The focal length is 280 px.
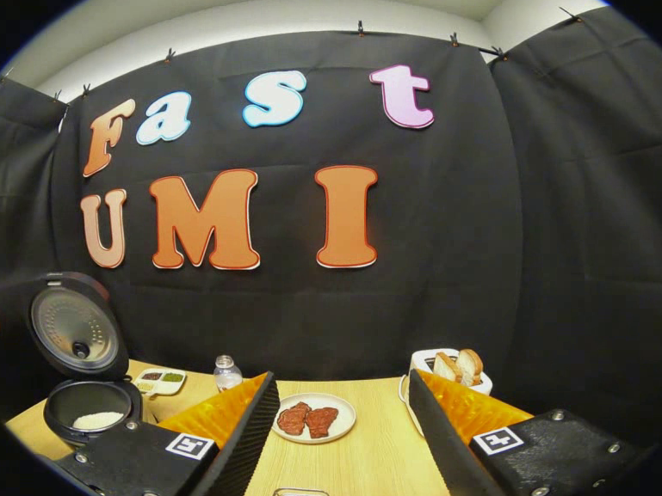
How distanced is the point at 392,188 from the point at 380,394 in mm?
617

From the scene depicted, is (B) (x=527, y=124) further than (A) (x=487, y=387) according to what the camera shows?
Yes

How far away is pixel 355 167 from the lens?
69.7cm

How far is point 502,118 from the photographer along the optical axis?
0.687 meters

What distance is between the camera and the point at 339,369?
735mm

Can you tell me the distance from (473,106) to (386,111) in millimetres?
305

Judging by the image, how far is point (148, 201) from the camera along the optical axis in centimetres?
69.8

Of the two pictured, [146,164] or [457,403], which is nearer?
[457,403]

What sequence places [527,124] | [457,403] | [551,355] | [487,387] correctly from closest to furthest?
1. [457,403]
2. [487,387]
3. [551,355]
4. [527,124]

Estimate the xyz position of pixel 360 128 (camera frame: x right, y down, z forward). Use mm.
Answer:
(79, -374, 690)

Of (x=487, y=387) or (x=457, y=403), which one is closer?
(x=457, y=403)

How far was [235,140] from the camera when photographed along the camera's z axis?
0.685 meters

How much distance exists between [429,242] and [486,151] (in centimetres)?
37.7

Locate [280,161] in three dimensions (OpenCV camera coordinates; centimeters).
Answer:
(-13.5, -26.2, 69.0)

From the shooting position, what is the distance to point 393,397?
0.585m

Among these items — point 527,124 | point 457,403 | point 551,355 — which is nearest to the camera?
point 457,403

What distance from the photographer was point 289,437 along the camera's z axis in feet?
1.361

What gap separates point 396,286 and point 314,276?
223mm

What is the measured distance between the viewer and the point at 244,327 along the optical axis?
727 mm

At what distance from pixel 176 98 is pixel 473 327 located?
1.273m

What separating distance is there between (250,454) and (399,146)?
0.780 metres

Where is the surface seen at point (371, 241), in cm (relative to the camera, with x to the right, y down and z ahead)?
(10.6, -1.8, 71.3)

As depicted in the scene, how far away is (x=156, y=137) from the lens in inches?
27.01
